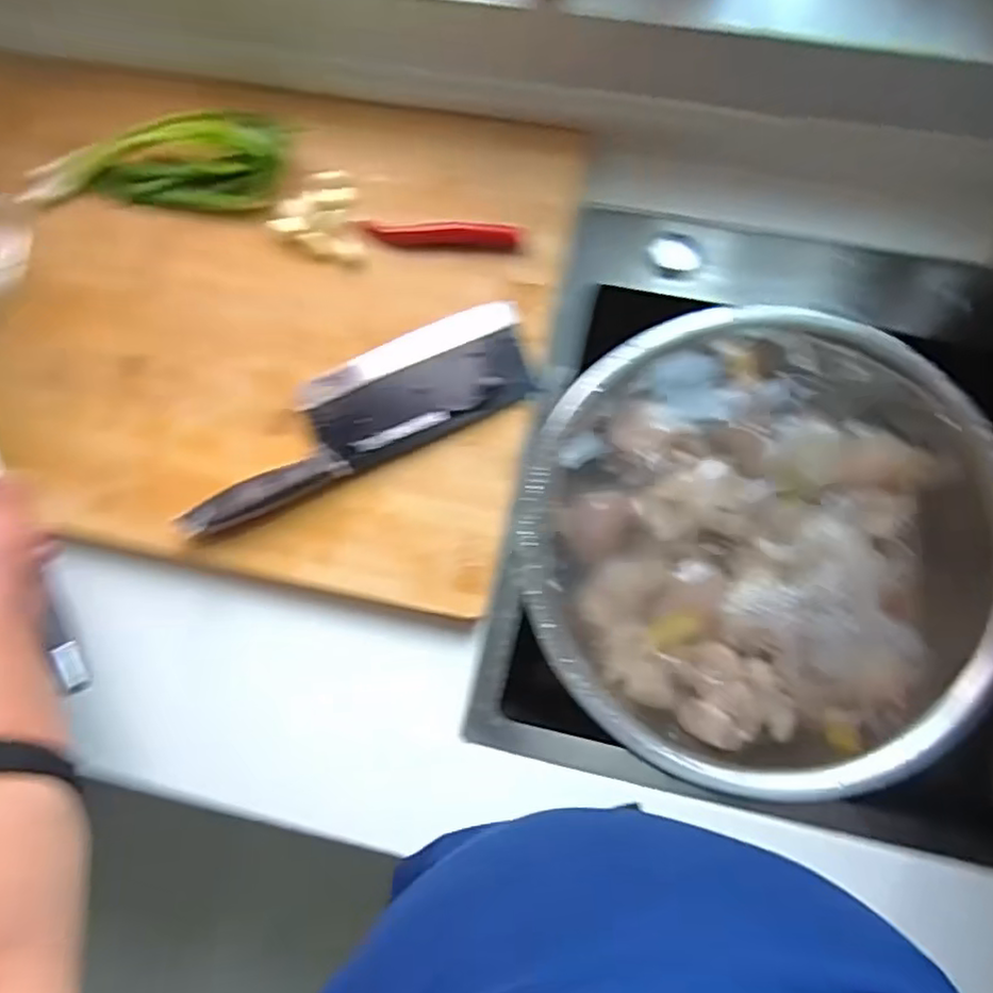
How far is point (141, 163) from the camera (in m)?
0.570
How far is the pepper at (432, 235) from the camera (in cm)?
56.2
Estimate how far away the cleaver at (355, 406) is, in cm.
55.0
